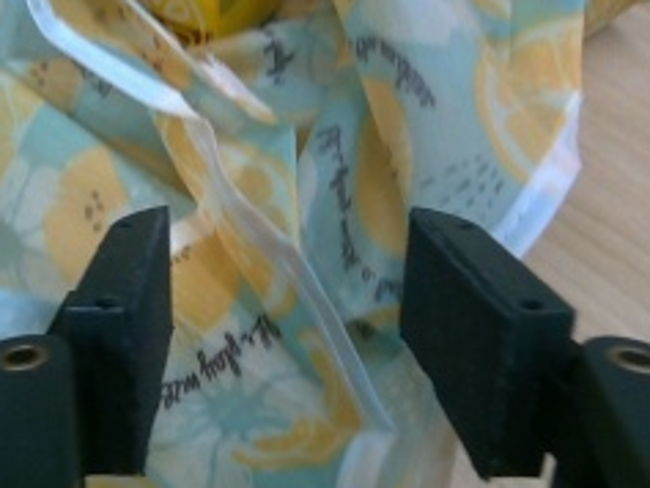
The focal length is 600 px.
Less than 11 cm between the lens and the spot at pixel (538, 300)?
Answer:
Yes
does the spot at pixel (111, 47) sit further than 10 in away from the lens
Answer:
No
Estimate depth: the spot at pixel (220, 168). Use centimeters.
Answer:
14.0 cm
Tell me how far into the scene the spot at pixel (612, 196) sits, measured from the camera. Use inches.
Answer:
7.3 in
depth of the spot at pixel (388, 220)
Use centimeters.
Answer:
13.0 cm
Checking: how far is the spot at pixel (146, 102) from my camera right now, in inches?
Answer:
5.7 in
